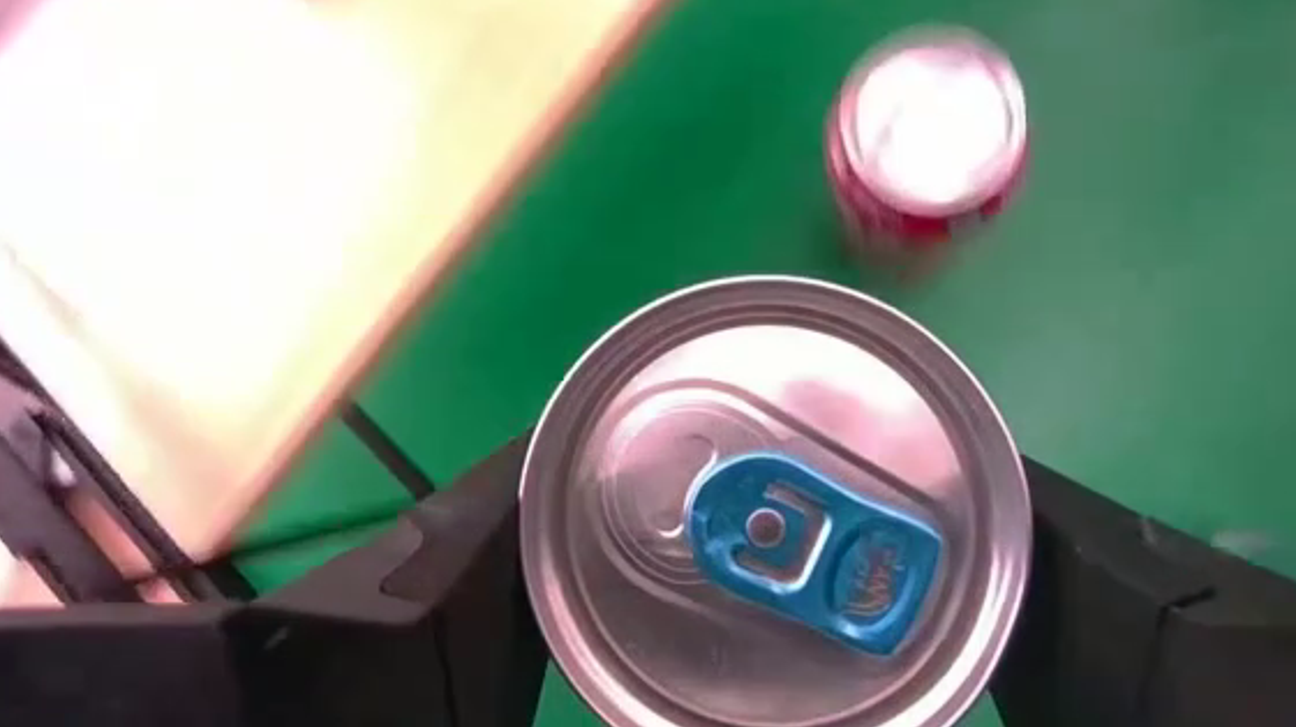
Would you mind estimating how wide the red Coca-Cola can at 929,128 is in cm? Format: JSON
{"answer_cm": 6.3}
